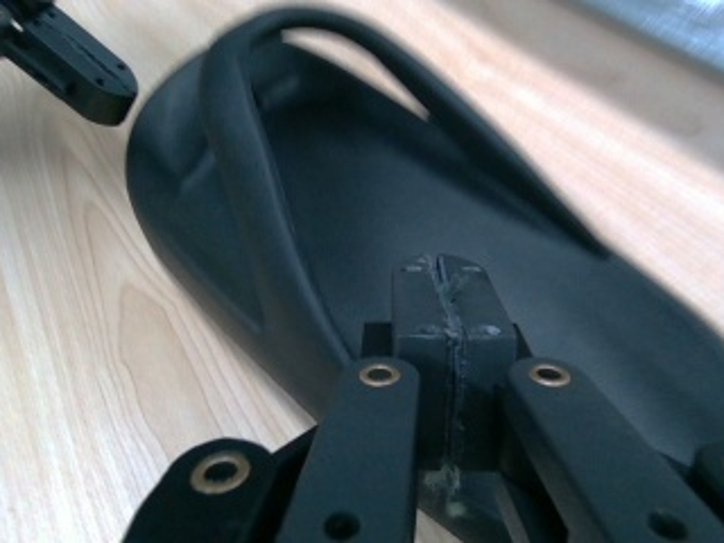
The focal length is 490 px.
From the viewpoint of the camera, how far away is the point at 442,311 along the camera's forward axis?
0.085m

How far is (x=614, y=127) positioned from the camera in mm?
196

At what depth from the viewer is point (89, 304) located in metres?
0.213

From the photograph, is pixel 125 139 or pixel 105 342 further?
pixel 125 139

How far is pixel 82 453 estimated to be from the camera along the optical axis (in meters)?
0.179

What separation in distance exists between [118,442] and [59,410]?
31mm

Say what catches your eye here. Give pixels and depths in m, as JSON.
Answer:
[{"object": "footbed", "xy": [392, 204], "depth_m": 0.197}]

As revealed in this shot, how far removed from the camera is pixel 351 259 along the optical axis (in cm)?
18.8

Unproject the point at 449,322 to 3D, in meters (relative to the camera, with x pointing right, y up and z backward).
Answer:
(0.015, -0.009, -0.082)

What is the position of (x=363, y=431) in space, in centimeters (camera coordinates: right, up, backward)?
(0.0, -2.0, -6.1)

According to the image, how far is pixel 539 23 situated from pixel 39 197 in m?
0.264

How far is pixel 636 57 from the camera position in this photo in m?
0.212

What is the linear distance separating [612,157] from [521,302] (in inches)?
2.98

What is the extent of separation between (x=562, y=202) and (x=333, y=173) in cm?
9.3

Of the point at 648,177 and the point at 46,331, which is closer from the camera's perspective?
the point at 648,177

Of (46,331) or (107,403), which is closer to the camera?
(107,403)

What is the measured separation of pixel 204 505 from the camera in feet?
0.176

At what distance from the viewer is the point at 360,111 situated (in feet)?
0.726
